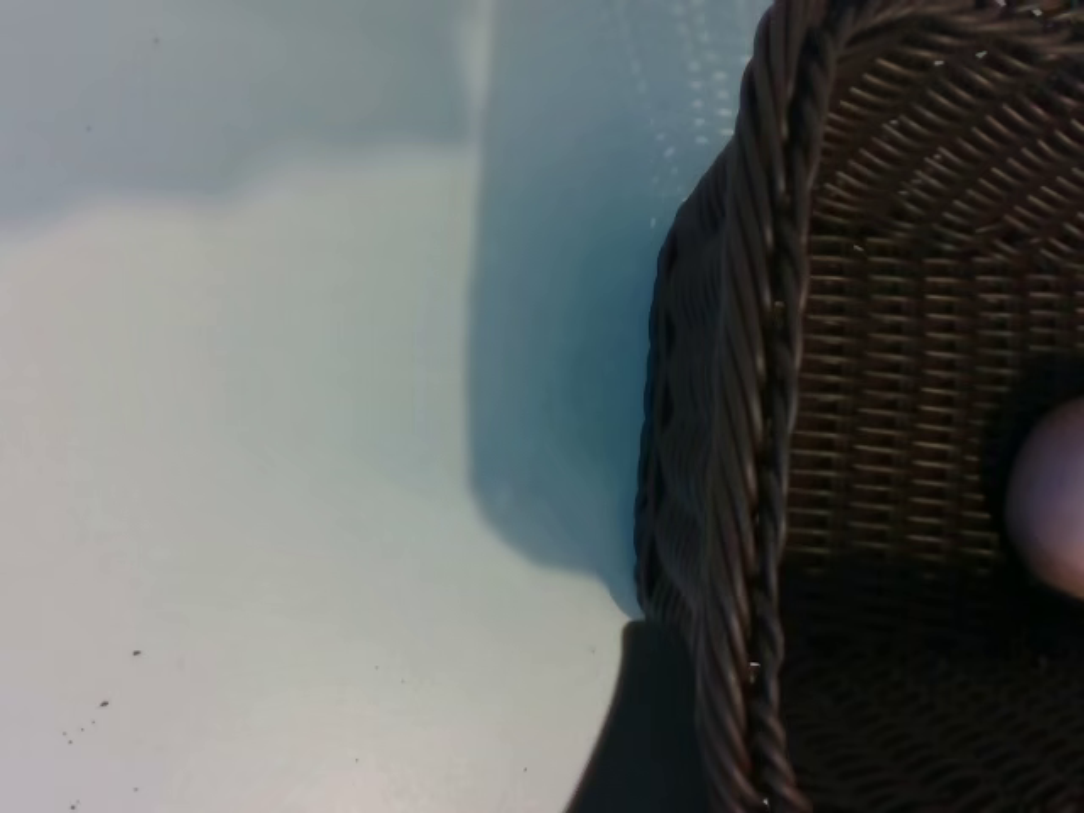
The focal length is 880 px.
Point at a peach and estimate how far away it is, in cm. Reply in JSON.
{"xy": [1050, 498], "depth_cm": 29.5}
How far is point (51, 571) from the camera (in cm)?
22.2
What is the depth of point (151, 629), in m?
0.231
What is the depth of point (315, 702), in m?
0.247
